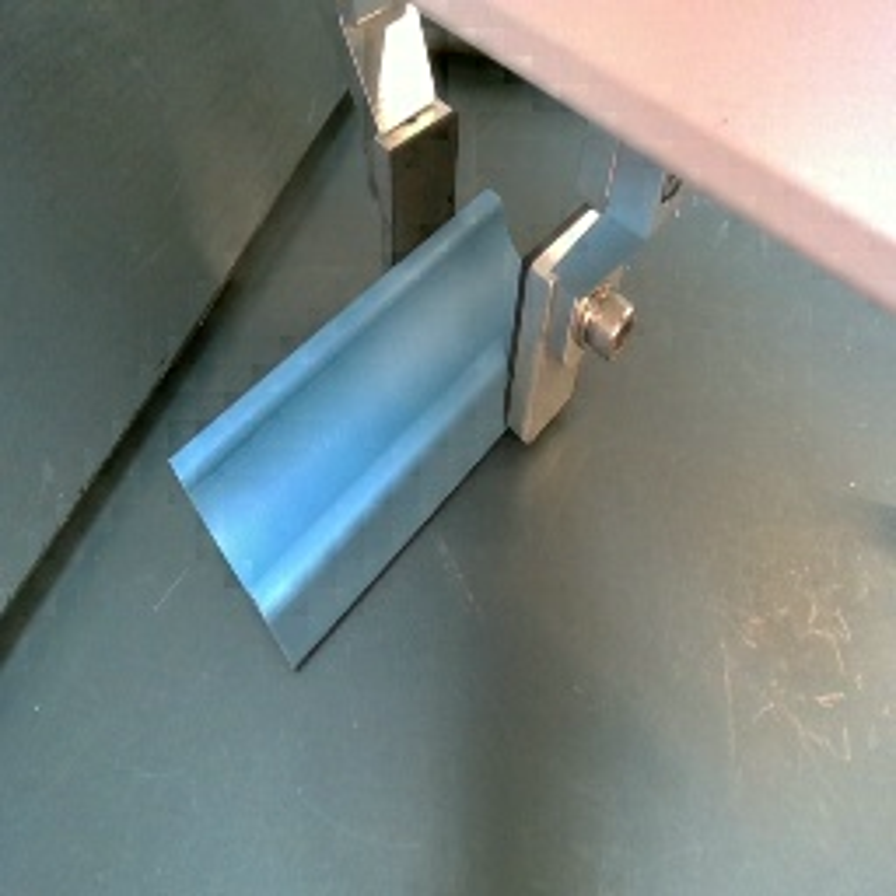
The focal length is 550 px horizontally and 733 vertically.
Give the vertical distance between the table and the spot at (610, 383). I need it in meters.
Its height is 0.000 m.
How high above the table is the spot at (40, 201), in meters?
Its height is 0.039 m.
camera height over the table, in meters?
The camera is at 0.114 m.
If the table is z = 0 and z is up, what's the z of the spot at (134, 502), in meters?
Its height is 0.000 m.
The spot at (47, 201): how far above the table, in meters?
It's 0.039 m up.
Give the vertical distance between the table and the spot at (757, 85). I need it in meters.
It's 0.083 m up.
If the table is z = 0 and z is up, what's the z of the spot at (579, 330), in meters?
Its height is 0.030 m.
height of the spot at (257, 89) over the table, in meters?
Its height is 0.025 m.
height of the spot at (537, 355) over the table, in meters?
It's 0.024 m up.
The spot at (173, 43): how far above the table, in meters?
Its height is 0.042 m.
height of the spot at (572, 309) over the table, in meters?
It's 0.034 m up.
